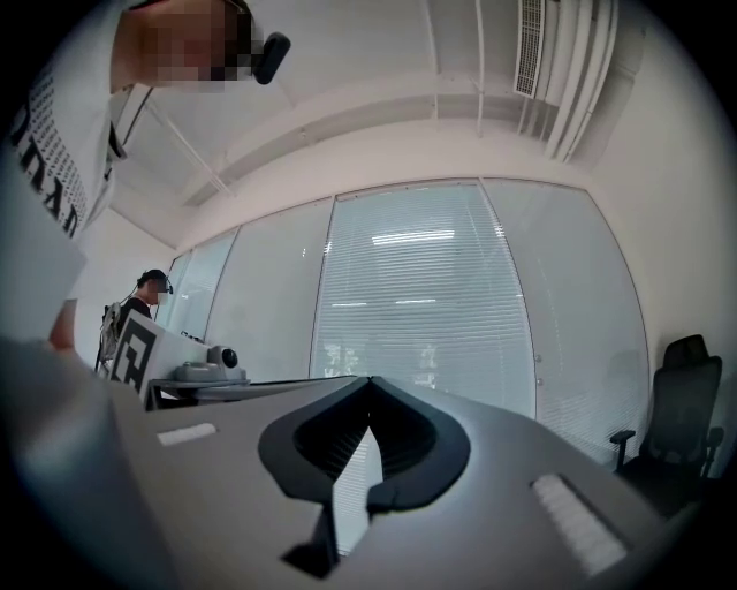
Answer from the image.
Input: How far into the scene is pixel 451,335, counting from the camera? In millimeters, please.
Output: ~727 mm
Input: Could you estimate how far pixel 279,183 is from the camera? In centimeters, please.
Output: ~153.1 cm
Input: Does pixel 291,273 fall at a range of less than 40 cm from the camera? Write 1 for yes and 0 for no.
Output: 0
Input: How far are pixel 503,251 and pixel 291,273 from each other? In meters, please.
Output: ~1.255 m
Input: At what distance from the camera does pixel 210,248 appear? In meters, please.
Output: ~1.503 m
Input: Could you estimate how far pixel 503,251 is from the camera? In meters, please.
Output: ~0.793 m
